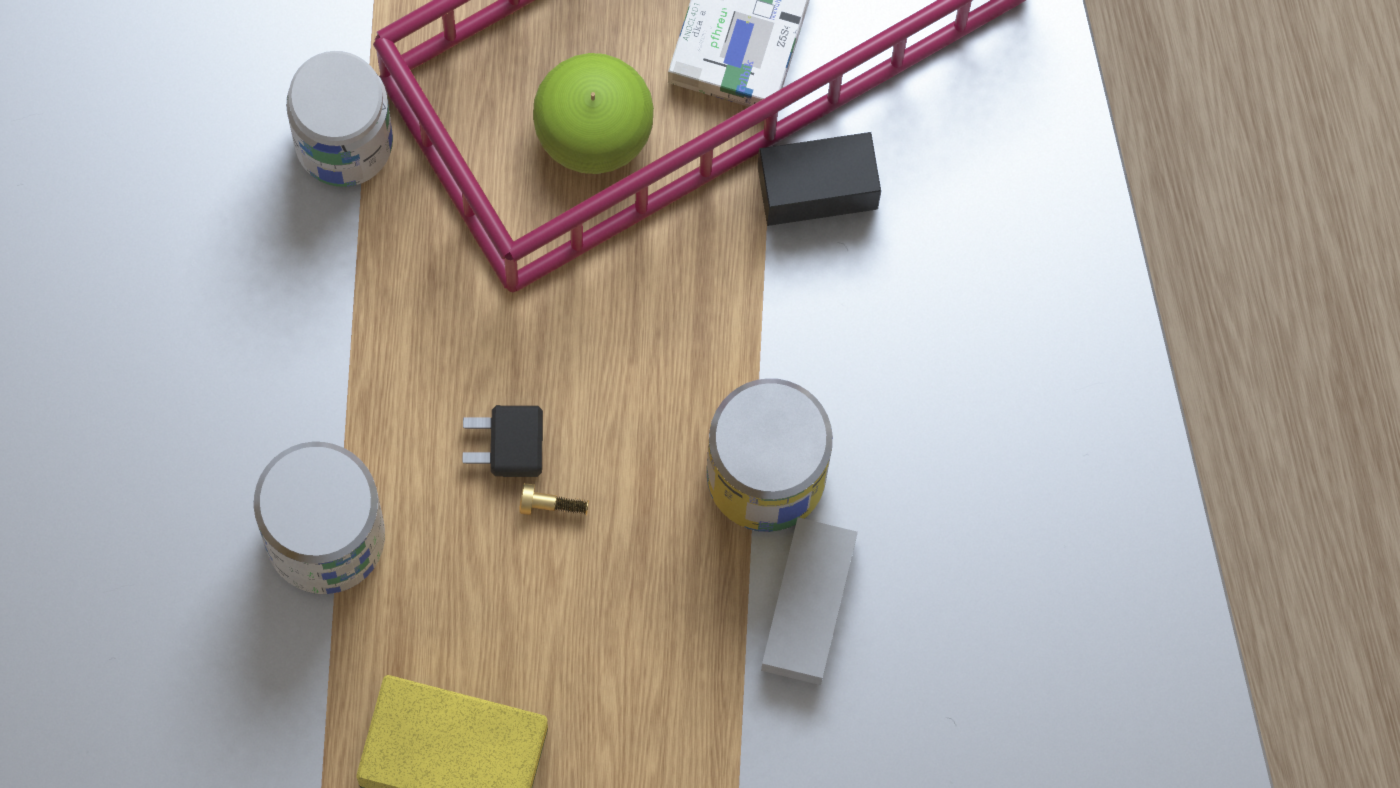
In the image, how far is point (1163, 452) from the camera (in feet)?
10.955

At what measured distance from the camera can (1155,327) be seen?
132.13 inches

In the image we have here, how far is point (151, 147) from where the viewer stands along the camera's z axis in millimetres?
3372

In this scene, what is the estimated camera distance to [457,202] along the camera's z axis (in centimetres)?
335.4

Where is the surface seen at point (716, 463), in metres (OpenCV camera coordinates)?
(0.010, 0.041, 3.224)

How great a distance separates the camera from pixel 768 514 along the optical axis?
326.6 centimetres

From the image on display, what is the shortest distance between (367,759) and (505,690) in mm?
101

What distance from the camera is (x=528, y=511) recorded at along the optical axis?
3.311 metres

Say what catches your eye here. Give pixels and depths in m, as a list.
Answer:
- box (819, 178): 3.325 m
- can (319, 517): 3.210 m

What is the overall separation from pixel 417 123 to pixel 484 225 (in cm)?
12.0

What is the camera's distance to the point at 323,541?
3.207m

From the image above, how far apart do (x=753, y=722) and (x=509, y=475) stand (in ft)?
0.701

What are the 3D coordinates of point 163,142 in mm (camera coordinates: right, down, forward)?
(-335, -157, 3373)

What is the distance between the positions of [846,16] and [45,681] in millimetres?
650

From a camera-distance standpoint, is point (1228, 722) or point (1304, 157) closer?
point (1228, 722)

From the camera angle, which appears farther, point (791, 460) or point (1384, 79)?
point (1384, 79)

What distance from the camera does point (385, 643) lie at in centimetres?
330.6
